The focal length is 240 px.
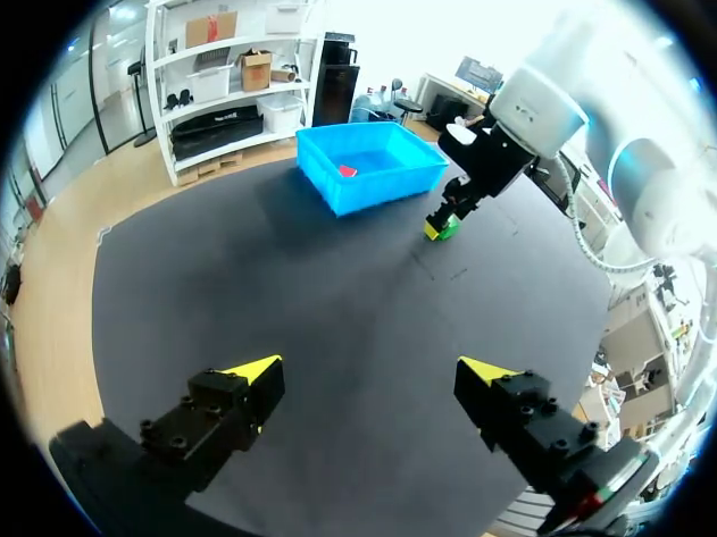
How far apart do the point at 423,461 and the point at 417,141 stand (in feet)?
1.674

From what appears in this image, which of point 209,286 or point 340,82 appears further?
point 340,82

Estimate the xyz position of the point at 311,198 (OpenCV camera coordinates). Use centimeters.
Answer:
(-7.4, -11.1, 36.3)

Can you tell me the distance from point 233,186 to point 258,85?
52.33 inches

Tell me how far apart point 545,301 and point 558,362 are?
119 mm

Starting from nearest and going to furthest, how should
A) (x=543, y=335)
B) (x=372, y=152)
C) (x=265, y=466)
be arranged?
(x=265, y=466)
(x=543, y=335)
(x=372, y=152)

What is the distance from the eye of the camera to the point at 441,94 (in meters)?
2.145

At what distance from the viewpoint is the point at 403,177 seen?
350mm

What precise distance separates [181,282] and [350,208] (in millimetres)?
261

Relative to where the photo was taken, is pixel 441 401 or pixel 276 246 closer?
pixel 441 401

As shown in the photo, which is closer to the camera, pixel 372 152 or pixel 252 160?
pixel 372 152

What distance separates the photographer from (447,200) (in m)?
0.272

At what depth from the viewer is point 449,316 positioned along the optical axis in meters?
0.286

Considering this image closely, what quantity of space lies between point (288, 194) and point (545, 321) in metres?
0.484

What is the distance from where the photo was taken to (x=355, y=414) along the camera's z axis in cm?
20.6

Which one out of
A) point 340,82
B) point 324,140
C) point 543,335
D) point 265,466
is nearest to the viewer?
point 265,466

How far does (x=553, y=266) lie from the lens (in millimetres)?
402

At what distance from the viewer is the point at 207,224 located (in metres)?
0.301

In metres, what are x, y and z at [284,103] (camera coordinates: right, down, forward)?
(-0.581, -1.266, 1.460)

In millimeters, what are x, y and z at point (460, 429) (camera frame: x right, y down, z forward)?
(113, 182, 206)

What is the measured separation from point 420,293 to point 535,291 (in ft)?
0.799

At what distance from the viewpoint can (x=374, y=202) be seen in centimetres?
36.8

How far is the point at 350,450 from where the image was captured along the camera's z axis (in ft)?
0.603
